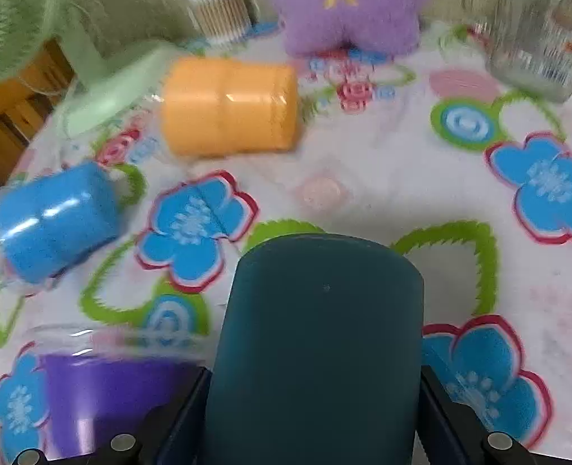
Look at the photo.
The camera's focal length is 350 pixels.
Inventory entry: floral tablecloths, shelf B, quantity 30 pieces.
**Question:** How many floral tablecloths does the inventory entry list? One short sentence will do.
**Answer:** The entry lists 30 pieces.

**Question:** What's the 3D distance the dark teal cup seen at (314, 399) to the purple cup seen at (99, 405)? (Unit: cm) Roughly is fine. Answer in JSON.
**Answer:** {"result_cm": 6}

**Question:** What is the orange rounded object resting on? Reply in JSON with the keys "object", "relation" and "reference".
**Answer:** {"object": "orange rounded object", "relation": "on", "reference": "floral tablecloth"}

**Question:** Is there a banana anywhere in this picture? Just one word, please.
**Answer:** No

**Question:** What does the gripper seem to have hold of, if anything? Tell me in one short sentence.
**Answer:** The gripper is holding a dark teal object with a smooth, rounded shape.

